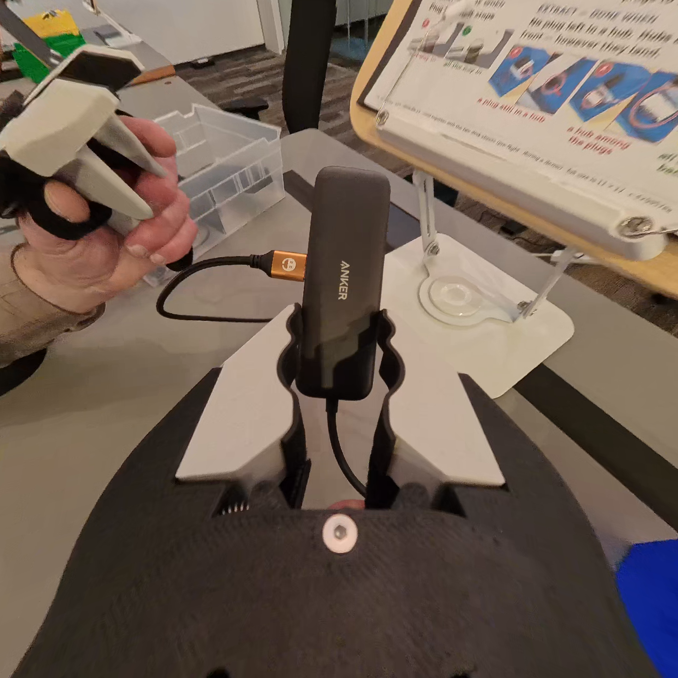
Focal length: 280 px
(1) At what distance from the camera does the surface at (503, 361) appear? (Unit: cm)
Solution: around 29.8 cm
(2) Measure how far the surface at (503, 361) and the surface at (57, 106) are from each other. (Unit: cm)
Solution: around 36.0 cm
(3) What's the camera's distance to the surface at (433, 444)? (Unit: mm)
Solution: around 69 mm
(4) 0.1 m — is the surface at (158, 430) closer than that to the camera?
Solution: yep
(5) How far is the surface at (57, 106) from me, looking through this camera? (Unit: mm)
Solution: around 116 mm
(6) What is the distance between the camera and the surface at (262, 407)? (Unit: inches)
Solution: around 3.1 in
